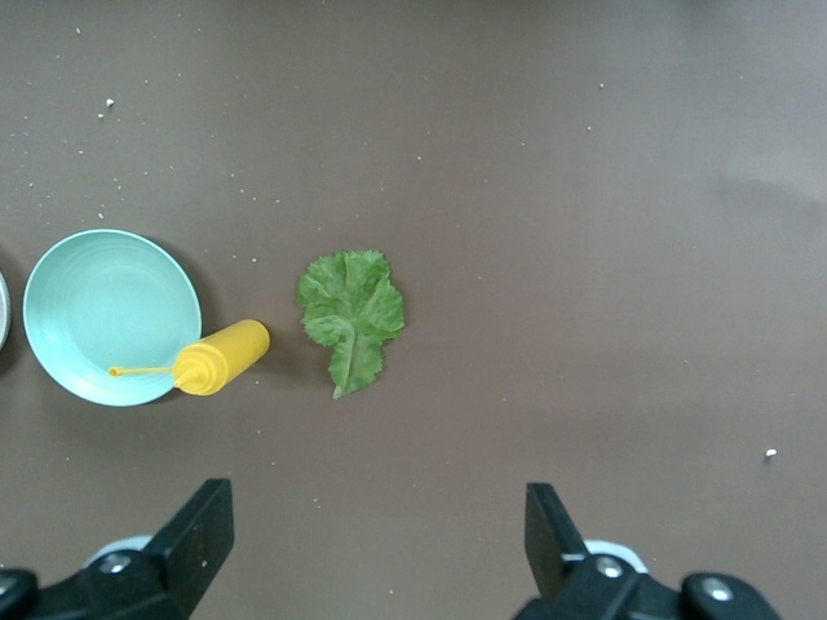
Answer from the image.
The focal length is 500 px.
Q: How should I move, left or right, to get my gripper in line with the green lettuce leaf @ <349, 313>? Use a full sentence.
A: Relative to my fingers, the green lettuce leaf @ <349, 313> is on my left.
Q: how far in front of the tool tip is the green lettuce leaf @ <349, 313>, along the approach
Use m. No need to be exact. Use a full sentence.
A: To be level with the green lettuce leaf @ <349, 313>, the gripper must still advance 0.40m.
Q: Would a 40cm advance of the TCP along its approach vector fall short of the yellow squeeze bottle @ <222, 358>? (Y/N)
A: N
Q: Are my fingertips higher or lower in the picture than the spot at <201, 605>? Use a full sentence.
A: The fingertips are higher in the picture.
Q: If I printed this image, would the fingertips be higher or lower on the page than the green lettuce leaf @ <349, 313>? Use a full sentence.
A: In the image, the fingertips appear lower than the green lettuce leaf @ <349, 313>.
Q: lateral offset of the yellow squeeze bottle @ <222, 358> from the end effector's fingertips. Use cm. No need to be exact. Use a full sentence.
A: Relative to the jaws, the side-to-side position of the yellow squeeze bottle @ <222, 358> is 16cm to the left.
